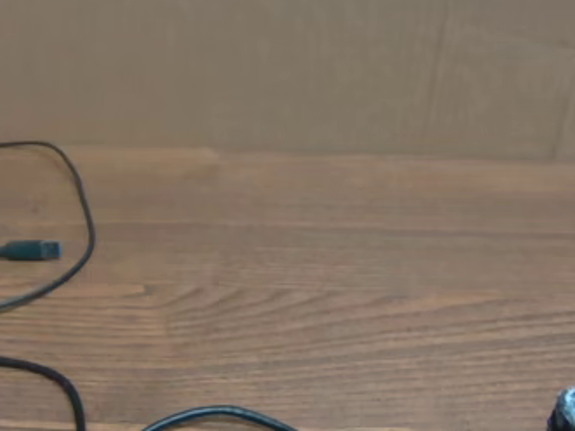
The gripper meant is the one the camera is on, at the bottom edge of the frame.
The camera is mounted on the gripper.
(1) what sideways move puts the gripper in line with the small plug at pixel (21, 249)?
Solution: 19.3 cm to the left.
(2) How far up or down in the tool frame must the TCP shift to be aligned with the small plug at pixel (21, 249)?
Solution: 13.4 cm down.
